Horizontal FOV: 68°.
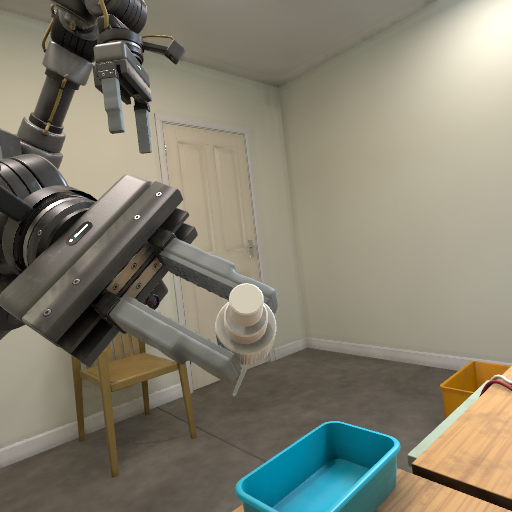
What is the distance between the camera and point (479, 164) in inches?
95.84

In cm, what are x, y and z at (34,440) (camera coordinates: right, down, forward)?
(-123.0, 102.5, 211.8)

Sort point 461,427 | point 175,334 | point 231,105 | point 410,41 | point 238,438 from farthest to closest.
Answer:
point 231,105 → point 410,41 → point 238,438 → point 461,427 → point 175,334

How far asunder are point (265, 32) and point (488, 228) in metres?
2.003

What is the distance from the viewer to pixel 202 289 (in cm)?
293.5

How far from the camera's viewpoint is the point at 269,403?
2.451 metres

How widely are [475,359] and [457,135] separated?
4.905 feet

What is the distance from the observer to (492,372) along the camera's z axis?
1885 millimetres

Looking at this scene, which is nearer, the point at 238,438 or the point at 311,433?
the point at 311,433

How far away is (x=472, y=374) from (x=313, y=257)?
178.7 cm

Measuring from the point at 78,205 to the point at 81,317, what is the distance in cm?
7.0

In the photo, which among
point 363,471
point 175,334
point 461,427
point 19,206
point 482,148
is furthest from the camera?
point 482,148

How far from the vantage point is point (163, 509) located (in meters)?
1.530

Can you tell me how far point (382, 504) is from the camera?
0.350 meters

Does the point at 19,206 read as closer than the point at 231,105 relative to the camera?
Yes

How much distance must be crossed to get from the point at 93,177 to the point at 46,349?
1.080 metres

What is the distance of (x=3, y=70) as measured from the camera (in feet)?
7.024

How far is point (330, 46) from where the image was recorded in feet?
9.759

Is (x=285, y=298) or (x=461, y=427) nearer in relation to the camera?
(x=461, y=427)

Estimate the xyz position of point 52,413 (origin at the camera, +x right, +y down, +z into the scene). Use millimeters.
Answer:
(-1173, 907, 2197)

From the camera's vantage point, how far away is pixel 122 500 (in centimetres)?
161.8

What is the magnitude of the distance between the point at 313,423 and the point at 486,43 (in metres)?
2.499

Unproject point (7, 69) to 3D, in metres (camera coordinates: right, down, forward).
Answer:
(-1.404, -1.053, 2.154)
